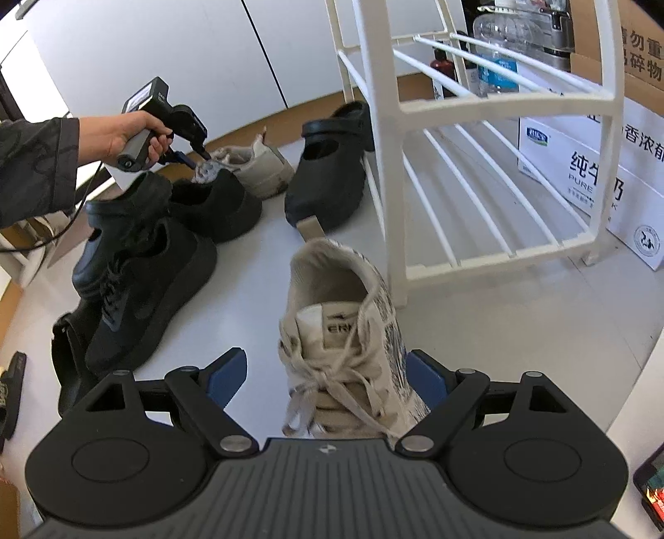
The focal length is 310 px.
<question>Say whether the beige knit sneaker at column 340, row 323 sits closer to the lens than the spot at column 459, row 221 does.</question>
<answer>yes</answer>
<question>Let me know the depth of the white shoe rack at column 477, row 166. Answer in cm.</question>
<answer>44.7 cm</answer>
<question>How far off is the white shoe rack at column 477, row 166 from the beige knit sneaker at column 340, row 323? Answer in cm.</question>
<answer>39.1 cm</answer>
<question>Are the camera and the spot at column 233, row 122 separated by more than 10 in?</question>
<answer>yes</answer>
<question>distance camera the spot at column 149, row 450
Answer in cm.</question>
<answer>4.8 cm</answer>
